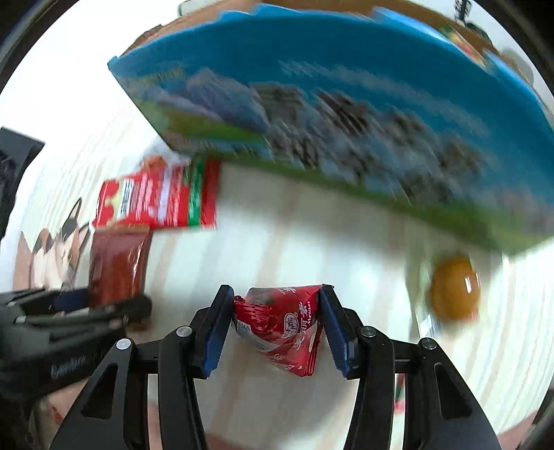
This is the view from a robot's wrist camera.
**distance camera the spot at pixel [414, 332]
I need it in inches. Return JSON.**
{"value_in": 4.1}

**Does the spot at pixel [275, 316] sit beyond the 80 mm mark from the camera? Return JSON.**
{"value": true}

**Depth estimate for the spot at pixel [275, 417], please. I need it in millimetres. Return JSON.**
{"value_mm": 100}

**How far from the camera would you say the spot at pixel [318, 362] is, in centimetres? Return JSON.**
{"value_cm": 10.9}

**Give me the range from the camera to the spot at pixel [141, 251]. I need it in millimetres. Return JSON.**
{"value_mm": 143}

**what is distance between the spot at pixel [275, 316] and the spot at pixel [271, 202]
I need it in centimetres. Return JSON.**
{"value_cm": 7.7}

